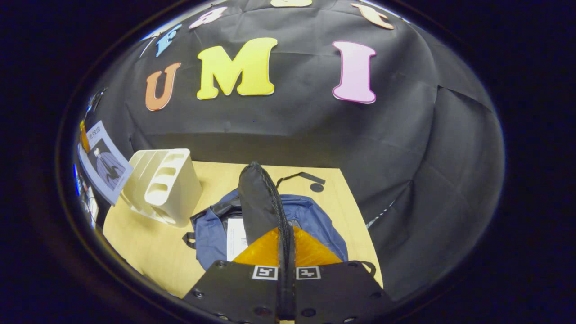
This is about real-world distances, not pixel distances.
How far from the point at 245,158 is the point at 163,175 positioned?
41.0 centimetres

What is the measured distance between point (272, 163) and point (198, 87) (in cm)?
57.0

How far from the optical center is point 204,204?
0.491 metres

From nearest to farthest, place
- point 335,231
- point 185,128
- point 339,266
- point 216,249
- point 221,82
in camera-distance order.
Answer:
point 339,266, point 216,249, point 335,231, point 221,82, point 185,128

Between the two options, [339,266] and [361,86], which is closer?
[339,266]

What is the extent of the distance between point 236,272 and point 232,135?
0.656 meters

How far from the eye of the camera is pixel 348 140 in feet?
1.864

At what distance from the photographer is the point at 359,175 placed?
0.677 meters

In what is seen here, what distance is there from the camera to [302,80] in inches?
17.04

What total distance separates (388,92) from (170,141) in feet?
3.562

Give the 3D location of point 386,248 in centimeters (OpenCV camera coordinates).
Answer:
(58.4, 47.6, 60.6)

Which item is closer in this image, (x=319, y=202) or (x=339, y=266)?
(x=339, y=266)

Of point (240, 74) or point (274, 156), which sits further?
point (274, 156)

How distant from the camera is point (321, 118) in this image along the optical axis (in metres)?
0.526

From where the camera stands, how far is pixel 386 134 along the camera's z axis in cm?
50.8

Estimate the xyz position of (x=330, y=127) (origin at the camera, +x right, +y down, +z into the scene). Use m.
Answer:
(0.177, -0.219, 0.545)

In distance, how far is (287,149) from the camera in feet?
2.107

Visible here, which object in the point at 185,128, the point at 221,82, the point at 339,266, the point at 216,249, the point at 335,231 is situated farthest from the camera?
the point at 185,128

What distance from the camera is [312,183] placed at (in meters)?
0.623

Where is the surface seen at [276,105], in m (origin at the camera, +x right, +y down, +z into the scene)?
(-0.035, -0.308, 0.516)

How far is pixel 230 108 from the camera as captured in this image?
0.540 m

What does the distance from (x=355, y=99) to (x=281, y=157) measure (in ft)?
1.404

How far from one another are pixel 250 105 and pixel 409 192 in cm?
90.8
